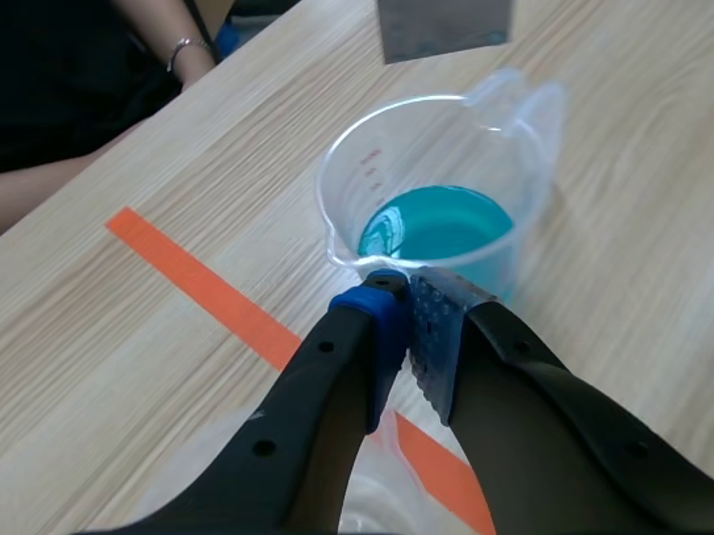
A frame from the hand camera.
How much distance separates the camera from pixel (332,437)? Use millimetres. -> It's 78 millimetres away.
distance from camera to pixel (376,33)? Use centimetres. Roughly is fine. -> Its depth is about 42 centimetres.
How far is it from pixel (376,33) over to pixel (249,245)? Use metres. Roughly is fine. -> They're about 0.22 metres apart.
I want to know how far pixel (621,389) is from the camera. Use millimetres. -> Pixel (621,389) sits about 232 millimetres away.
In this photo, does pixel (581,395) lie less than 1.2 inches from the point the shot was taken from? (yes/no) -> no
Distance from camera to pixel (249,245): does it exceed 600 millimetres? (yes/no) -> no
